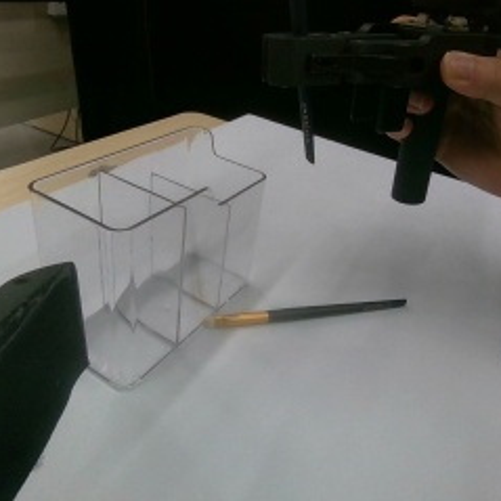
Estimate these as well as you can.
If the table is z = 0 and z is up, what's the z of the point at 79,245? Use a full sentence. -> Relative to the table, the height of the point at 79,245 is 3.3 inches.
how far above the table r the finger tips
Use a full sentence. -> To bring its tips level with the table, the hand must descend 5.3 inches.
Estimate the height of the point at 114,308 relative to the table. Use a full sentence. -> The point at 114,308 is 2.3 inches above the table.
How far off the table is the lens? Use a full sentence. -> The lens's height over the table is 7.9 inches.
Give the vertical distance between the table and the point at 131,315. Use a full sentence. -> The point at 131,315 is 2.1 inches above the table.
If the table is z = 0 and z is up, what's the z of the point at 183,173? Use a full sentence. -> Measured up from the table, the point at 183,173 is at 2.9 inches.
